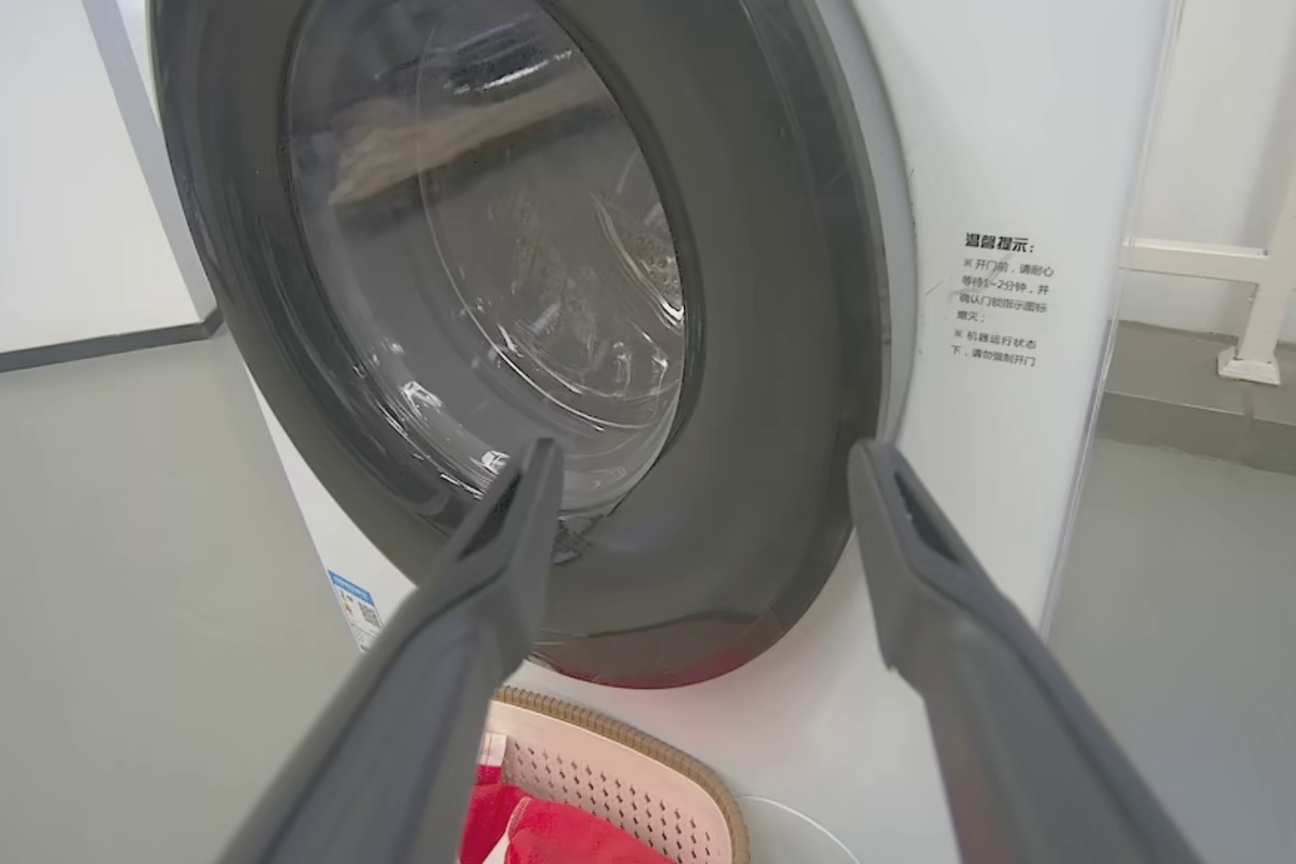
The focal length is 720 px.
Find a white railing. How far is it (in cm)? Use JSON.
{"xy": [1280, 267], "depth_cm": 78.0}
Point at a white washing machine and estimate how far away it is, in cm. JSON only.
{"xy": [654, 89], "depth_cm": 23.9}
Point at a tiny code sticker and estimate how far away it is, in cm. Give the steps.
Location: (1003, 294)
Edge pixels: (995, 366), (1010, 235)
Apparent span = √((1010 - 995)² + (366 - 235)²) = 132 px
Physical span ≈ 4.5 cm
Distance = focal length × physical span / apparent span = 720 × 4.5 / 132 = 24.5 cm
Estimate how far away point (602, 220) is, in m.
0.337
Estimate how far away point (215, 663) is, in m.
0.692
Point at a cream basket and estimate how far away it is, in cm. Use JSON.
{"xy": [587, 763], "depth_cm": 46.9}
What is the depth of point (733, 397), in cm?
26.8
